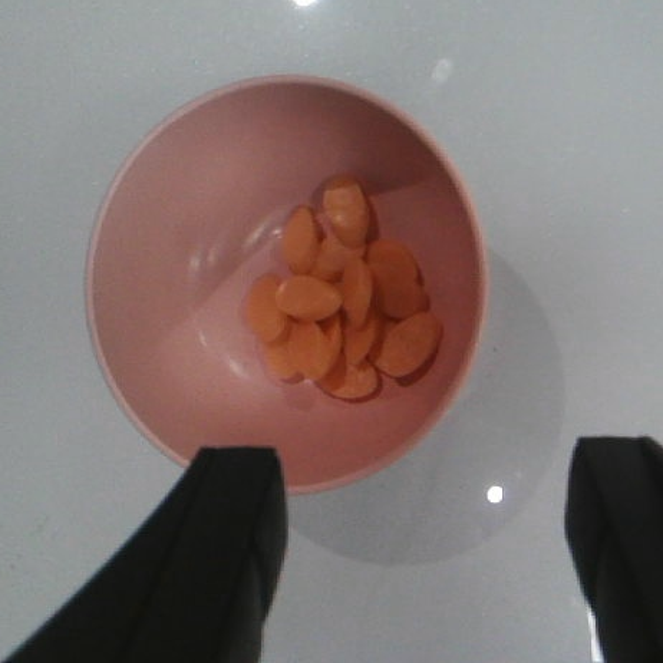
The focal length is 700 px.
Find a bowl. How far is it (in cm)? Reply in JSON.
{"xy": [198, 204], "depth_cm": 27.7}
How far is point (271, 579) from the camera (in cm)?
10.3
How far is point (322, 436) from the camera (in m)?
0.254
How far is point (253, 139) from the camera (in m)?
0.267
